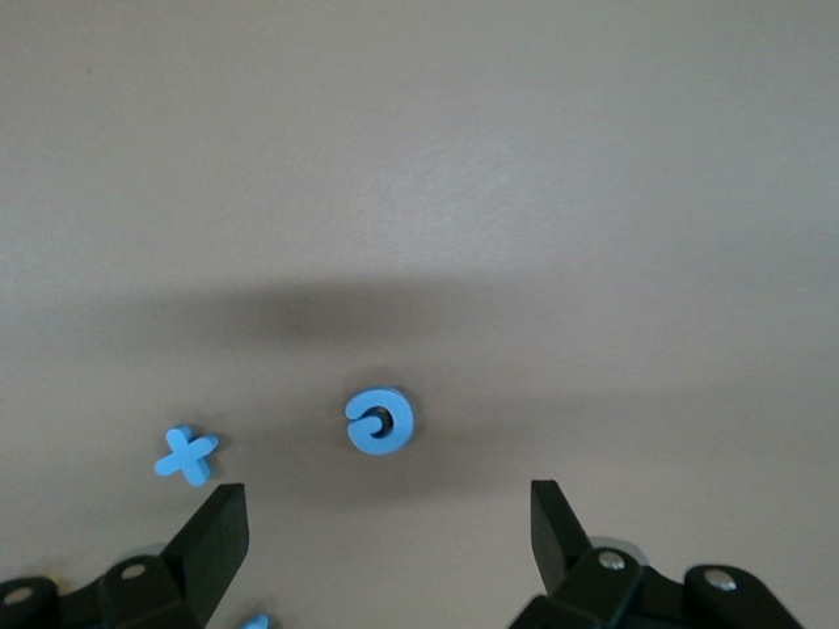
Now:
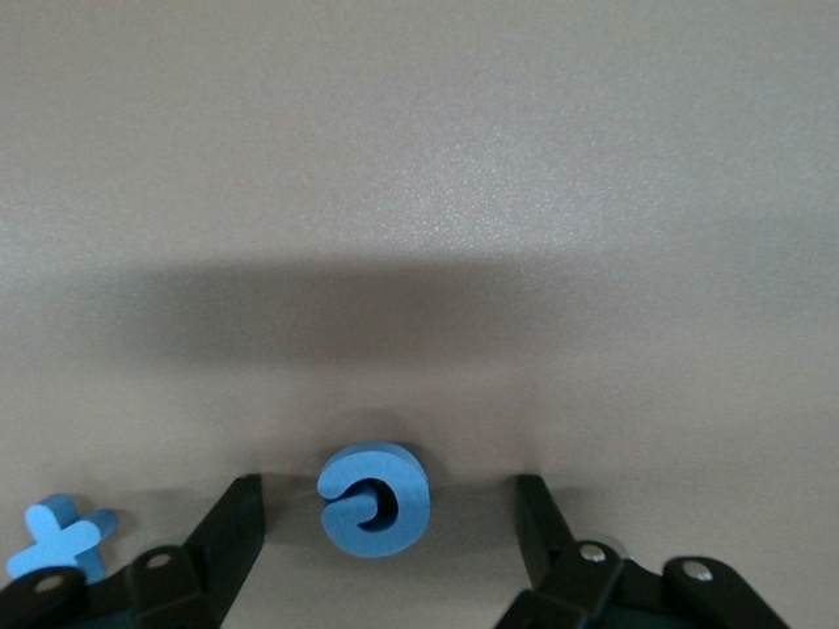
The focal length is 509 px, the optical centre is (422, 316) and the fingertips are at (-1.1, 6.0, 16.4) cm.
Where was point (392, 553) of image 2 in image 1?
[392, 451]
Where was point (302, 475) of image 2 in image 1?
[335, 407]
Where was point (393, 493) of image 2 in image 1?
[390, 414]
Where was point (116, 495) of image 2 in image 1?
[217, 425]
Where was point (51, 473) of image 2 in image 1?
[178, 411]
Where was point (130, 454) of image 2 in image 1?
[226, 398]
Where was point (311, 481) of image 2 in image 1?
[342, 410]
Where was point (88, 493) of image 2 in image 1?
[200, 423]
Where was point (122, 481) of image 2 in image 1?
[220, 416]
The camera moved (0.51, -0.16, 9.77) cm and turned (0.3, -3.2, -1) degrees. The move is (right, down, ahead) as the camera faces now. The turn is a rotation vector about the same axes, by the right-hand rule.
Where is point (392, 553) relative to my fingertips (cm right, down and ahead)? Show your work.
In image 1: (392, 451)
Lens distortion: small
Without the rotation = (392, 451) rotated by (-0.3, 3.2, 1) degrees = (418, 453)
Shift in y = 453 - 553 = -100 px
Pixels from centre = 453 - 316 = 137 px
Depth = (focal length * move down - pixels from centre * move ahead) / shift = (509 * (-0.16) - 137 * 9.77) / (-100) = (-81.44 - 1338.49) / (-100) = -1419.93 / (-100) = 14.2 cm
Right of the camera = (x - centre x) * depth / focal length = (392 - 422) * 14.2 / 509 = -0.8 cm
Down from the camera = (y - centre y) * depth / focal length = (553 - 316) * 14.2 / 509 = 6.6 cm
From the fingertips = (right, down, depth) - fingertips = (-0.8, 6.6, 14.2) - (-1.1, 6.0, 16.4) = (0.3, 0.6, -2.2) cm
Between the fingers? yes
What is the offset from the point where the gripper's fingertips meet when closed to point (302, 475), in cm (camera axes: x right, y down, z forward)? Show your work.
In image 1: (335, 407)
Lens distortion: small
Without the rotation = (335, 407) rotated by (-0.3, 3.2, 1) degrees = (362, 408)
Shift in y = 408 - 475 = -67 px
Pixels from centre = 408 - 316 = 92 px
Depth = (focal length * move down - pixels from centre * move ahead) / shift = (509 * (-0.16) - 92 * 9.77) / (-67) = (-81.44 - 898.84) / (-67) = -980.28 / (-67) = 14.6 cm
Right of the camera = (x - centre x) * depth / focal length = (302 - 422) * 14.6 / 509 = -3.4 cm
Down from the camera = (y - centre y) * depth / focal length = (475 - 316) * 14.6 / 509 = 4.6 cm
From the fingertips = (right, down, depth) - fingertips = (-3.4, 4.6, 14.6) - (-1.1, 6.0, 16.4) = (-2.3, -1.4, -1.8) cm
Between the fingers? maybe
